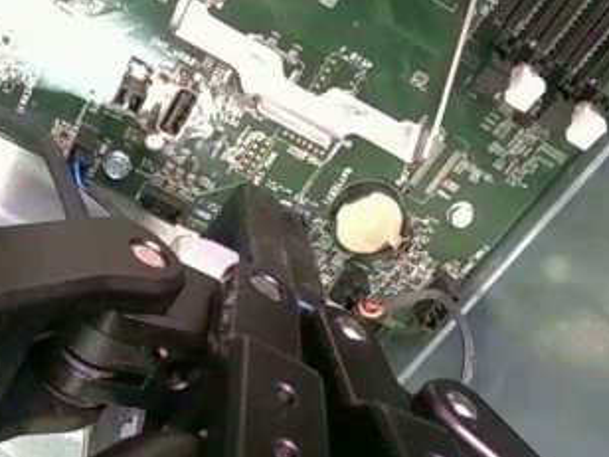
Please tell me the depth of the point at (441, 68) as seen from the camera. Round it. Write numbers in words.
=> nine inches
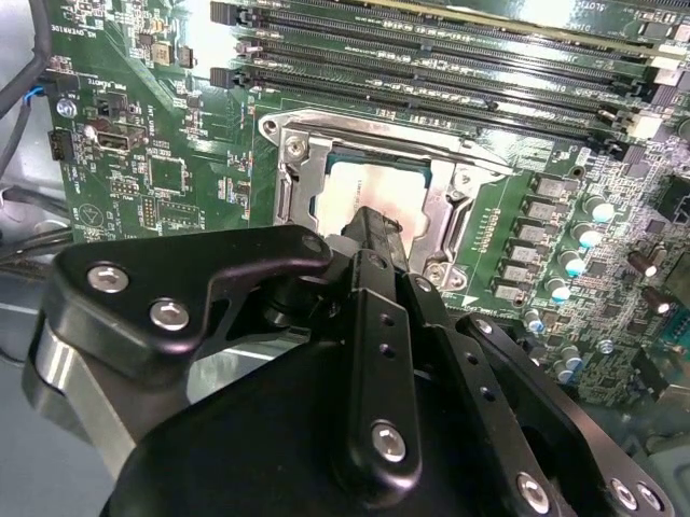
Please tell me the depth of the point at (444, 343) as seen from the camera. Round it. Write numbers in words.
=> four inches
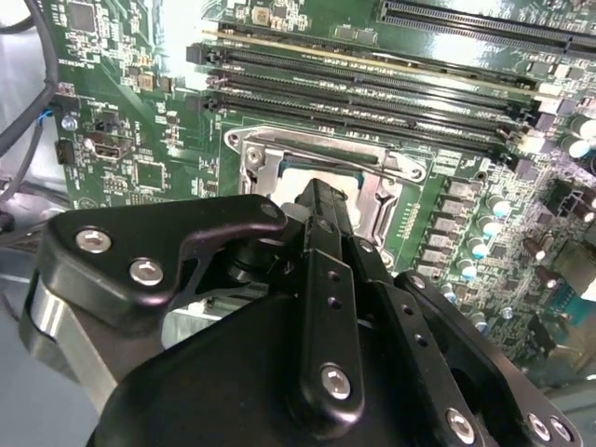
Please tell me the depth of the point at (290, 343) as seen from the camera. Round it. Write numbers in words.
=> three inches
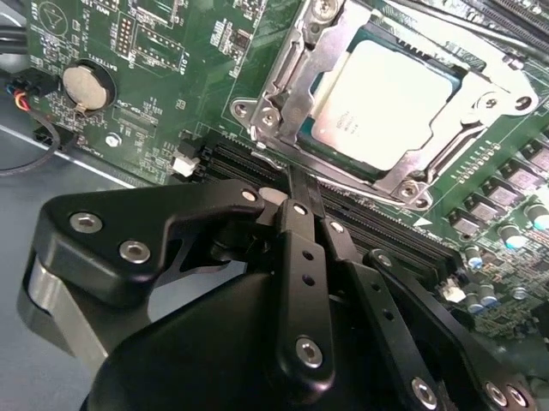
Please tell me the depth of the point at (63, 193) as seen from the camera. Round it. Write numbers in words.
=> six inches
